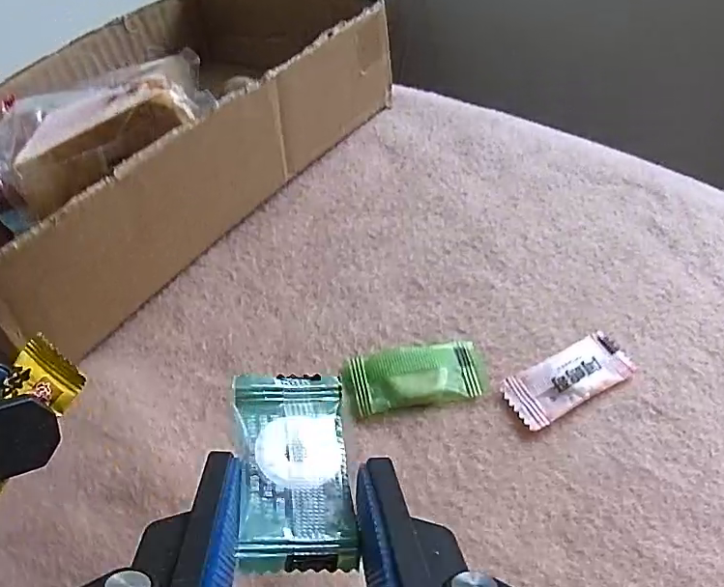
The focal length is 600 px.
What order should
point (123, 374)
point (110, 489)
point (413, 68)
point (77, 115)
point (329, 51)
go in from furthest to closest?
point (413, 68) > point (329, 51) > point (77, 115) > point (123, 374) > point (110, 489)

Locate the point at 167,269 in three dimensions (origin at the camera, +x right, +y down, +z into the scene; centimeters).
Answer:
(-8.0, -1.0, 23.8)

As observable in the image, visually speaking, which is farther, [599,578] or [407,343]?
[407,343]

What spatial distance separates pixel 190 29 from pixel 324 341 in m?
0.285

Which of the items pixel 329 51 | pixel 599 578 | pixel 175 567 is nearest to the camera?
pixel 175 567

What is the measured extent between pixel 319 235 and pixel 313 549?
0.170 meters

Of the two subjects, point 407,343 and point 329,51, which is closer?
point 407,343

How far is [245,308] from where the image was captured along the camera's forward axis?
233mm

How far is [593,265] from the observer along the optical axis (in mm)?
237

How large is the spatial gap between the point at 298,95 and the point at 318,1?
0.106 metres

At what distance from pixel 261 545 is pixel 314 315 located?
0.417 ft

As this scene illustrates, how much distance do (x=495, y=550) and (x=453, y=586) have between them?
0.091 metres

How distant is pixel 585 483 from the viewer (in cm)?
17.2

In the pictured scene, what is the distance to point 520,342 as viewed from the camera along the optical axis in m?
0.213

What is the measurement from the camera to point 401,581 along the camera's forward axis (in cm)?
8.1

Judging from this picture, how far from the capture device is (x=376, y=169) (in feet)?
0.960

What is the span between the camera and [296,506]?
11.5 centimetres

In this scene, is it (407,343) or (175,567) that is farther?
(407,343)

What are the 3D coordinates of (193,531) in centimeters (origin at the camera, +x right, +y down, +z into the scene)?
(-2.7, 3.9, 8.9)

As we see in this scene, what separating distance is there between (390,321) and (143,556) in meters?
0.151

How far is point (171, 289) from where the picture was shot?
0.244 metres

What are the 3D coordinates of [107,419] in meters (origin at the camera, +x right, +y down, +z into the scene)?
(-0.090, 0.045, 0.195)

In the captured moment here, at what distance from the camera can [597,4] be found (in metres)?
0.617
